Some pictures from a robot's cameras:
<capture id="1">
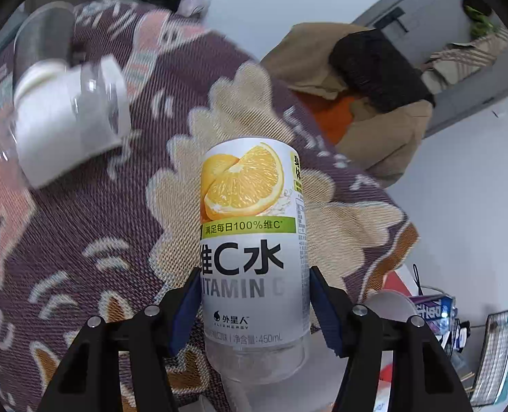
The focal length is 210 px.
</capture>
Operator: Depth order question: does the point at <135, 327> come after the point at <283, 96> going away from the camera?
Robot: Nope.
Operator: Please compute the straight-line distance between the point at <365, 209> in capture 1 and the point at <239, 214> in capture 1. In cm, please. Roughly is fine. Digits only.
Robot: 18
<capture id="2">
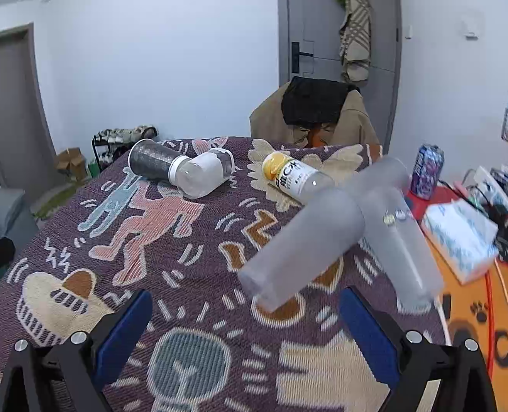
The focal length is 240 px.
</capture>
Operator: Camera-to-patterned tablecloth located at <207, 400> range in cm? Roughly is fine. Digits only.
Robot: 16
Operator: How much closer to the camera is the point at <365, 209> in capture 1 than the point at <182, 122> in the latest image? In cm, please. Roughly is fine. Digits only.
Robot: 161
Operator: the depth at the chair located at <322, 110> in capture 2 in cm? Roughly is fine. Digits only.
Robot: 89
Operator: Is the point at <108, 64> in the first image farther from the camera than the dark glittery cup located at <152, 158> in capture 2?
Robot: Nope.
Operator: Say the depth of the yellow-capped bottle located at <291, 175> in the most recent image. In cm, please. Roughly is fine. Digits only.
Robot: 38
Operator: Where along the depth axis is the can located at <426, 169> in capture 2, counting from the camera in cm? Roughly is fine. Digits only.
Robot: 40
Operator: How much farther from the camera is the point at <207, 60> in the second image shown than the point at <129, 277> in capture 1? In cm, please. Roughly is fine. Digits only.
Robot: 139
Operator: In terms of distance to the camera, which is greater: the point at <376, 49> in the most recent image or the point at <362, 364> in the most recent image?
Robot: point at <376, 49> in the most recent image
